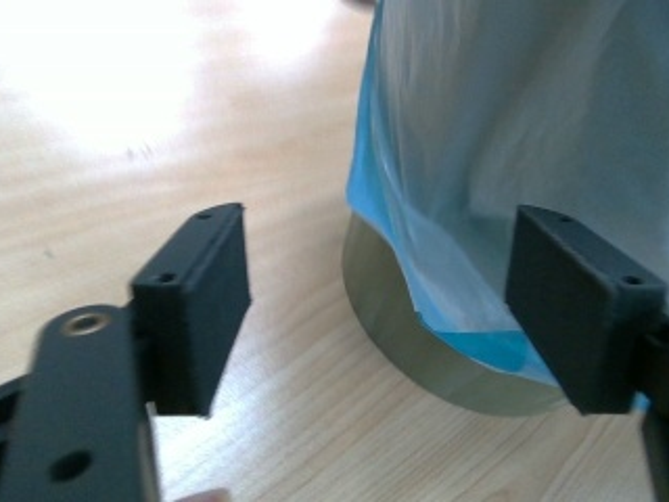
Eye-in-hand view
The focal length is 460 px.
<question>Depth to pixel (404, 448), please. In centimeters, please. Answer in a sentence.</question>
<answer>The estimated depth of pixel (404, 448) from the camera is 19.9 centimeters.</answer>
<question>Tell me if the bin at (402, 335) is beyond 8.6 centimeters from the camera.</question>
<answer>Yes</answer>
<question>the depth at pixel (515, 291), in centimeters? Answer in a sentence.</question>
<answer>In camera coordinates, pixel (515, 291) has a depth of 10.6 centimeters.</answer>
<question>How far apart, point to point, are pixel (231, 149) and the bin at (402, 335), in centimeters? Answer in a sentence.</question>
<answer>The distance of pixel (231, 149) from the bin at (402, 335) is about 16.4 centimeters.</answer>
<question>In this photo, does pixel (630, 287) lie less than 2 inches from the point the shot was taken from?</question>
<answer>No</answer>
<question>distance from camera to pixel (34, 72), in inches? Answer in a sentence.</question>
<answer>From the viewpoint of this photo, pixel (34, 72) is 11.6 inches away.</answer>
